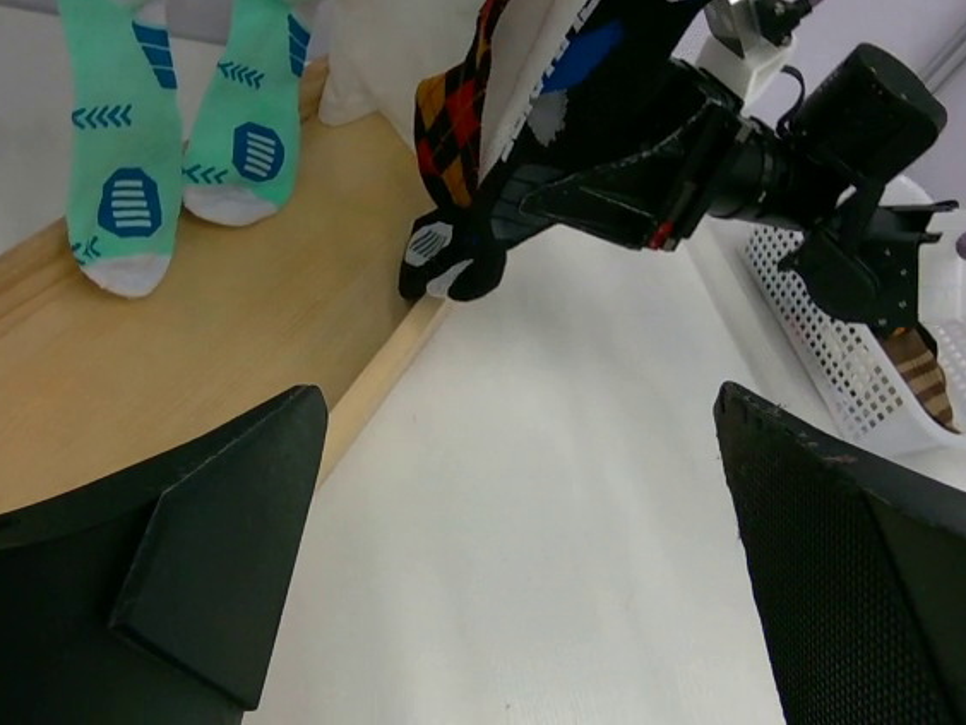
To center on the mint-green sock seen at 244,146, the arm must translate left.
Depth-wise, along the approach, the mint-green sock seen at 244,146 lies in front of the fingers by 35 cm.
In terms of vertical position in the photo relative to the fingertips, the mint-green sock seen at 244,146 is further up.
